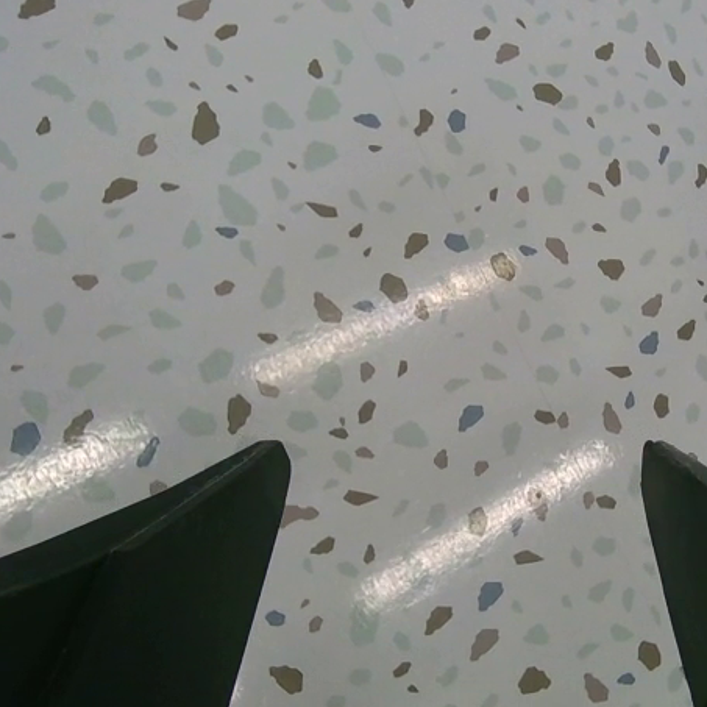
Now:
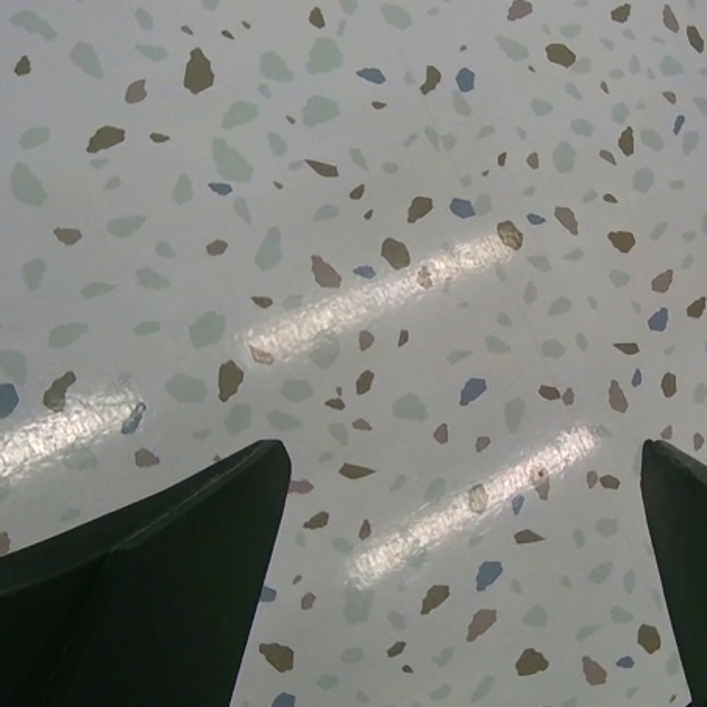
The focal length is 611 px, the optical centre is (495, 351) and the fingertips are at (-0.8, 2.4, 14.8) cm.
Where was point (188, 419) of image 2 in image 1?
[198, 451]
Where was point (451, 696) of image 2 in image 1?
out of view
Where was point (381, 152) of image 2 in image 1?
[378, 192]
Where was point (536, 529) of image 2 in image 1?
[535, 550]
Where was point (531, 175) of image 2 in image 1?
[522, 208]
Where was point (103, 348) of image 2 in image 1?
[119, 386]
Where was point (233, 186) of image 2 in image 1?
[239, 229]
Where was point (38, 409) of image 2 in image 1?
[58, 446]
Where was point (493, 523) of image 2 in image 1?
[494, 545]
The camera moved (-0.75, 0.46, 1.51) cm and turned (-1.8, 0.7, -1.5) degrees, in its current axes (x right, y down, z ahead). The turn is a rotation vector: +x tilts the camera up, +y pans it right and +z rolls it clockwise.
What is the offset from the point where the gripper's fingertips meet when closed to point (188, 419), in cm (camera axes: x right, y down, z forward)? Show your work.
Same point in image 1: (198, 451)
Lens distortion: small
With the camera's turn undone = (198, 451) rotated by (1.8, -0.7, 1.5) degrees = (188, 424)
Parallax in y = 424 − 419 = 5 px, too small to triangulate
Estimated depth ≈ 29.7 cm
Right of the camera ≈ -15.1 cm
Down from the camera ≈ 3.3 cm
Offset = (right, down, depth) − fingertips = (-15.1, 3.3, 29.7) − (-0.8, 2.4, 14.8) = (-14.3, 0.9, 14.9) cm
Between the fingers? no
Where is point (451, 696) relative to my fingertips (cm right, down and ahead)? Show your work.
Same point in image 1: out of view, so can't triangulate
Estimated depth ≈ 32.4 cm
Right of the camera ≈ -2.3 cm
Down from the camera ≈ 18.5 cm
Offset = (right, down, depth) − fingertips = (-2.3, 18.5, 32.4) − (-0.8, 2.4, 14.8) = (-1.5, 16.1, 17.6) cm
Between the fingers? no
